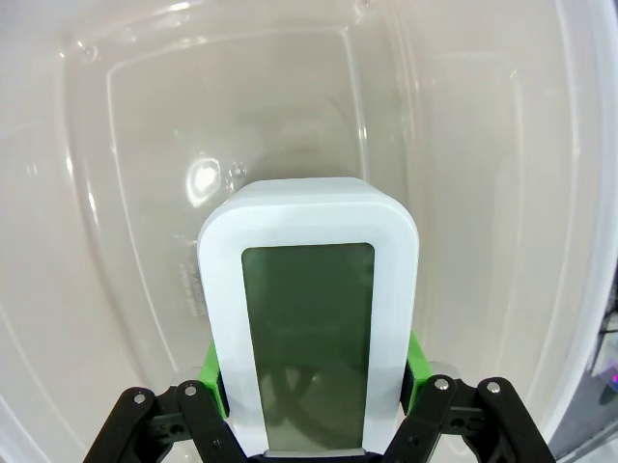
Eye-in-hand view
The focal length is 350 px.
- How far from the camera would you say the bare clock at [307, 348] is? Answer in cm.
- From the lens, the bare clock at [307, 348] is about 10.5 cm away.
- Can you estimate how far the surface at [127, 147] is from the bare clock at [307, 348]? Answer in cm.
- A string stretched from the bare clock at [307, 348] to the surface at [127, 147] would measure 12.1 cm.
- What's the camera depth reading for the surface at [159, 175]? Answer in cm.
- As far as I can tell, the surface at [159, 175] is 15.2 cm from the camera.
- whether the surface at [37, 443] is farther from the viewer than the surface at [140, 326]
- Yes.
- Depth estimate for the surface at [407, 324], please. Answer in cm.
- The z-distance from the camera to the surface at [407, 324] is 10.4 cm.
- If I'm looking through this camera, how far away is the surface at [139, 205]? Answer in cm.
- The camera is separated from the surface at [139, 205] by 15.6 cm.
- Would you say the surface at [390, 243] lies more than 20 cm from where the camera is?
- No.
- What's the camera depth reading for the surface at [127, 147]? Answer in cm.
- The scene depth at the surface at [127, 147] is 14.6 cm.
